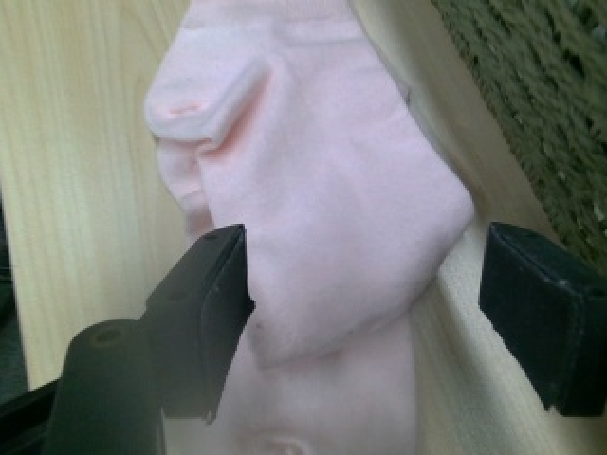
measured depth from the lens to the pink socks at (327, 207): 153 millimetres
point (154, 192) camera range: 167 millimetres
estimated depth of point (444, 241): 142 millimetres
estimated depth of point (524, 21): 112 millimetres
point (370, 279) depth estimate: 144 millimetres
